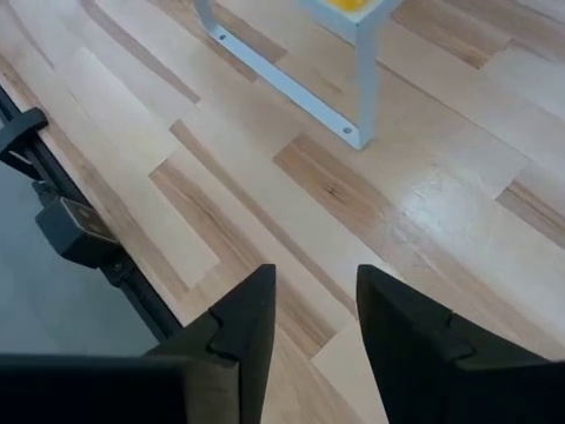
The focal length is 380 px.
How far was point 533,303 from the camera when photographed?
0.834 feet

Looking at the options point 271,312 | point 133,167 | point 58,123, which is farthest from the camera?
point 58,123

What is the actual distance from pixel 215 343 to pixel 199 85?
353 mm

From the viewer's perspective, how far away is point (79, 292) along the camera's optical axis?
4.211 ft

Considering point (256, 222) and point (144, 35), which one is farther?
point (144, 35)

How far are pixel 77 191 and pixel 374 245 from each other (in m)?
0.28

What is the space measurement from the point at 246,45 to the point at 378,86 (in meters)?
0.14

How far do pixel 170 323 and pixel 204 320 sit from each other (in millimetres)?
245

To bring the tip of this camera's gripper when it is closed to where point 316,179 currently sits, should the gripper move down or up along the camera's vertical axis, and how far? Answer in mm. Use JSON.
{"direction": "up", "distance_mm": 46}

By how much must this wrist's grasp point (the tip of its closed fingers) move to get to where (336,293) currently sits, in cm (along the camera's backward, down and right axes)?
(-17.1, 4.1, 2.9)

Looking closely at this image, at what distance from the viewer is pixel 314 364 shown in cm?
26.6

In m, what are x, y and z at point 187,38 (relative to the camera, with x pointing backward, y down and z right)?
(-0.403, -0.183, -0.100)

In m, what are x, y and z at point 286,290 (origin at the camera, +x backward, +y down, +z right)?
(-0.288, 0.059, 0.003)

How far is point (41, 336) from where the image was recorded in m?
1.25

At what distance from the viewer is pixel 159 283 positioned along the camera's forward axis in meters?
0.31

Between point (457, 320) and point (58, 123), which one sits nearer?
point (457, 320)

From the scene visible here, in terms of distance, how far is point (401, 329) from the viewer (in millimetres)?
74

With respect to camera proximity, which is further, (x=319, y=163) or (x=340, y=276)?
(x=319, y=163)

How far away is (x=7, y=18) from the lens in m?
0.47

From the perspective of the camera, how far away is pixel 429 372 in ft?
0.21

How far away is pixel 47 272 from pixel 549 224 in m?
1.48

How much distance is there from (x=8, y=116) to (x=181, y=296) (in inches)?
11.71

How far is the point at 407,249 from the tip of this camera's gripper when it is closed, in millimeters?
192

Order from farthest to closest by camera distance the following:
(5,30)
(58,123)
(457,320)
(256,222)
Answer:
1. (5,30)
2. (58,123)
3. (256,222)
4. (457,320)

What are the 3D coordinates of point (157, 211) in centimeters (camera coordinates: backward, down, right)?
(-33.4, 0.0, -10.9)

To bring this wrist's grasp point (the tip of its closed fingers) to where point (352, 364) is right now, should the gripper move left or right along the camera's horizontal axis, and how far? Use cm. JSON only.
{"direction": "right", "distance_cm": 3.8}

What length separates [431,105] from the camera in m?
0.32
